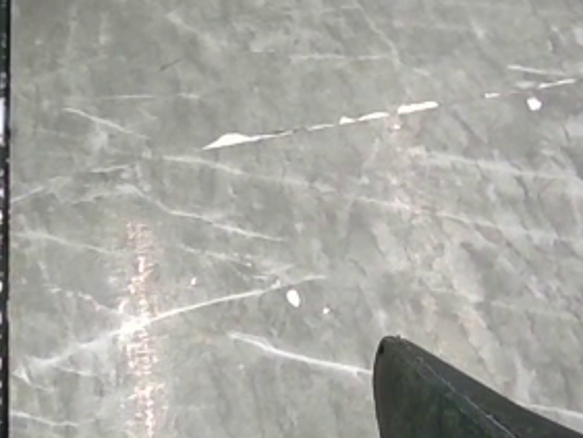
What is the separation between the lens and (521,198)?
374mm

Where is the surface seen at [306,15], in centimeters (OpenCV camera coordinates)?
(0.6, -10.4, 42.9)

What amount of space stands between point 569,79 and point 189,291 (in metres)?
0.199

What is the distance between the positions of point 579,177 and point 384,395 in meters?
0.257

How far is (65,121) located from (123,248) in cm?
8.3

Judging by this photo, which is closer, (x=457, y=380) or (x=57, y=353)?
(x=457, y=380)

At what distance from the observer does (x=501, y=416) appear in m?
0.109

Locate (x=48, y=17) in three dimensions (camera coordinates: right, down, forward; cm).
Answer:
(-13.5, -11.3, 44.6)

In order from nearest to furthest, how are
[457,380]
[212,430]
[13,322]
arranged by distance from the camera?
[457,380], [212,430], [13,322]

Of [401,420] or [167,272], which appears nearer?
[401,420]

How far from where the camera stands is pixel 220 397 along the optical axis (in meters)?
0.345

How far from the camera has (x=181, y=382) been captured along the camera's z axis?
0.349 metres

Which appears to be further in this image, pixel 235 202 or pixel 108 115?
pixel 108 115

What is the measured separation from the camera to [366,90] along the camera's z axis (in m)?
0.405

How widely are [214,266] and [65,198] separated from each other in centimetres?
8.6

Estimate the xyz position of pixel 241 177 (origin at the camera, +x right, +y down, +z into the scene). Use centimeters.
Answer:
(-2.4, -2.0, 39.1)

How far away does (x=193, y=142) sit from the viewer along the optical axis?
0.402 meters

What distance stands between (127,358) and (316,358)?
83 mm

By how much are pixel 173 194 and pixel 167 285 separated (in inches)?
1.85

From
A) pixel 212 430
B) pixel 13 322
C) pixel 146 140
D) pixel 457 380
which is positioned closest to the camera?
pixel 457 380

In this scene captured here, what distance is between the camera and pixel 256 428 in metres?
0.338

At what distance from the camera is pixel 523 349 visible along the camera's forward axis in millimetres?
345

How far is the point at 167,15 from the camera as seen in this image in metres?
0.438
